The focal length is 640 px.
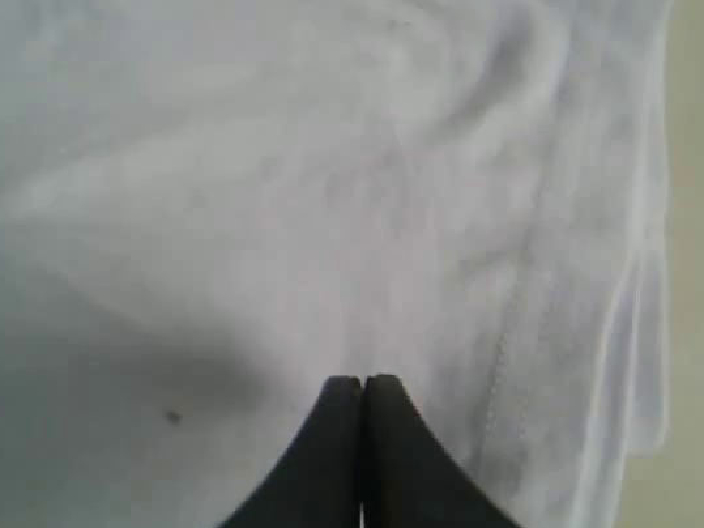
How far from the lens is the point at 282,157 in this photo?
0.15 meters

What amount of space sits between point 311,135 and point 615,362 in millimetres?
89

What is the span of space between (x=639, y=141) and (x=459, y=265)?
52 millimetres

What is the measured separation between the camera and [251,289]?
153 millimetres

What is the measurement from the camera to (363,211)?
15.3 cm

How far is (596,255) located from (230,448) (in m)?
0.10

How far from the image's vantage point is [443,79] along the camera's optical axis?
6.10 inches

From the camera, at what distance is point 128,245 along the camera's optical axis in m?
0.15

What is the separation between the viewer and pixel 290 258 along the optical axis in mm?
153

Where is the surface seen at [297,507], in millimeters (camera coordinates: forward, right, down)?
(76, -6, 28)

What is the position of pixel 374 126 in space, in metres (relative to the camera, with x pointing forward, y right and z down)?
(0.155, 0.005, -0.033)

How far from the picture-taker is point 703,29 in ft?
0.50

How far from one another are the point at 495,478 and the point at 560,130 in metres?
0.08

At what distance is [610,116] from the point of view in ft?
0.50

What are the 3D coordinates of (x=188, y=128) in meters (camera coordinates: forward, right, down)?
(0.157, -0.040, -0.033)

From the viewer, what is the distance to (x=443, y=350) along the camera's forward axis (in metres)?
0.15

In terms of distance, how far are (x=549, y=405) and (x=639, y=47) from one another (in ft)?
0.29

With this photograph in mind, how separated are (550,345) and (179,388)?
8.7 cm
